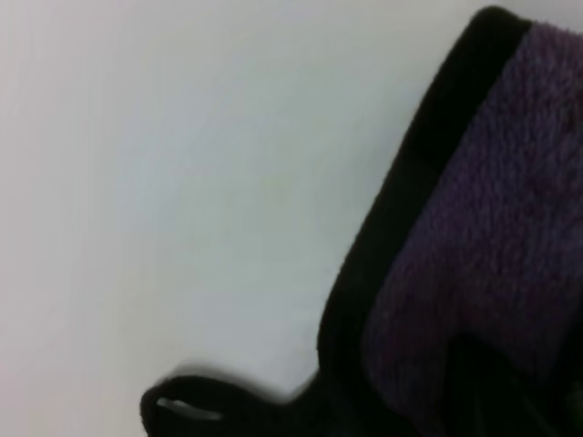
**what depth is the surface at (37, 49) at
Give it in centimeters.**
16.6 cm

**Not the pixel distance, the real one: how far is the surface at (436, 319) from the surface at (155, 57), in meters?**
0.102 m

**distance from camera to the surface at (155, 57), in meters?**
0.156 m

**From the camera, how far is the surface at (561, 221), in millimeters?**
118 mm

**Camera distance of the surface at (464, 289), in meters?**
0.123 m

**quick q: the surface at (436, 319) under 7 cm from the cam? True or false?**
False

